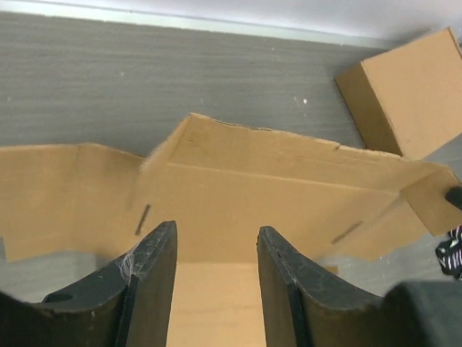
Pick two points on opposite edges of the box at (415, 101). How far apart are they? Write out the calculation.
Actual size ≈ 17.6 cm
Edge pixels: (391, 51), (437, 147)
Size in the image = √((437 − 391)² + (147 − 51)²) = 106 px
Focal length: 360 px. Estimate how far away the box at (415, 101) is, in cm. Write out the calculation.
Distance = focal length × actual size ÷ size in the image = 360 × 17.6 ÷ 106 = 59.8 cm
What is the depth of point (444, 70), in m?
0.631
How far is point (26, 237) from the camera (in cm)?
34.0
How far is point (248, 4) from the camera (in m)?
0.514
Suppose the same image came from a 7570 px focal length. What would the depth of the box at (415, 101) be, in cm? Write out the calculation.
Distance = focal length × actual size ÷ size in the image = 7570 × 17.6 ÷ 106 = 1256.9 cm
